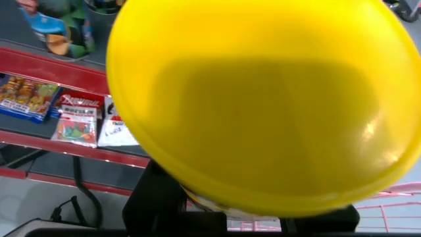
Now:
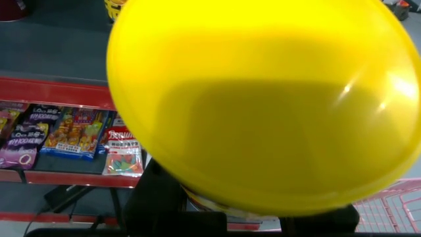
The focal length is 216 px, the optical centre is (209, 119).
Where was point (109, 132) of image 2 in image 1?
[64, 96]
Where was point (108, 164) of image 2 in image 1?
[58, 129]
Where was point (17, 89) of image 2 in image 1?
out of view
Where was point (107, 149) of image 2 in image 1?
[60, 114]
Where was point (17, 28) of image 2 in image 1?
out of view
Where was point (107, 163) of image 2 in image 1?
[58, 128]
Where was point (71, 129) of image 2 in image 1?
[22, 86]
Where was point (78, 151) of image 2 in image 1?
[26, 111]
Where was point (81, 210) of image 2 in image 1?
[39, 168]
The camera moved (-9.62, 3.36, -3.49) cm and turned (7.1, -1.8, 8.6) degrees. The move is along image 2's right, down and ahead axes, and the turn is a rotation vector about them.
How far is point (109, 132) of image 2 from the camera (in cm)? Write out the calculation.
In image 1: (64, 96)
Lens distortion: small
Corrected for the turn = (64, 96) rotated by (-7.1, 1.8, -8.6) degrees = (74, 144)
Parallax in x = 74 - 109 = -35 px
Pixels from centre = 74 - 209 = -135 px
Depth = (focal length * move right - pixels from centre * move ahead) / parallax = (216 * (-9.62) - (-135) * (-3.49)) / (-35) = (-2077.92 - 471.15) / (-35) = -2549.07 / (-35) = 72.8 cm
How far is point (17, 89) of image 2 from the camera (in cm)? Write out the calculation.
In image 1: out of view, so can't triangulate
Estimated depth ≈ 34.3 cm
